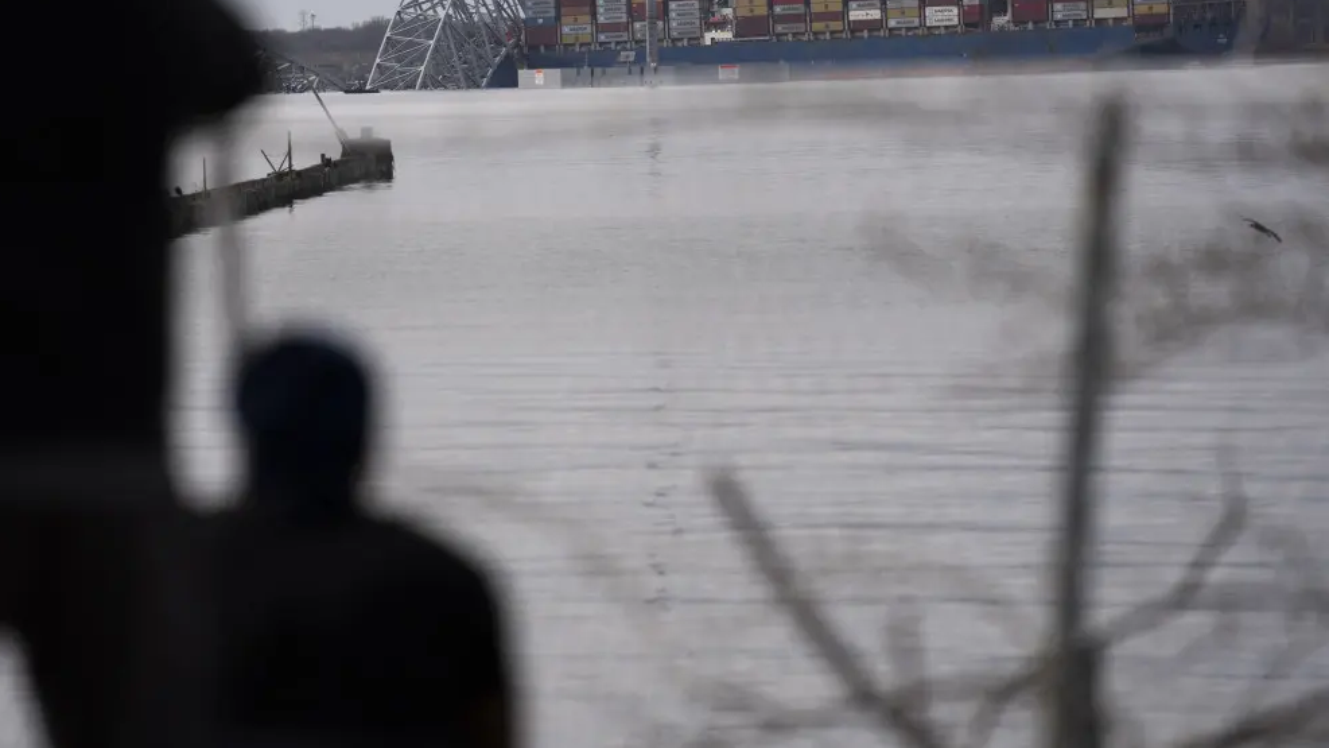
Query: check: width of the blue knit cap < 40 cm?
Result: Yep
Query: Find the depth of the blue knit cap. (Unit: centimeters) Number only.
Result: 372
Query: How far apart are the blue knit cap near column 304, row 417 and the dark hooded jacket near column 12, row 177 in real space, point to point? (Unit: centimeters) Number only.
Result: 49
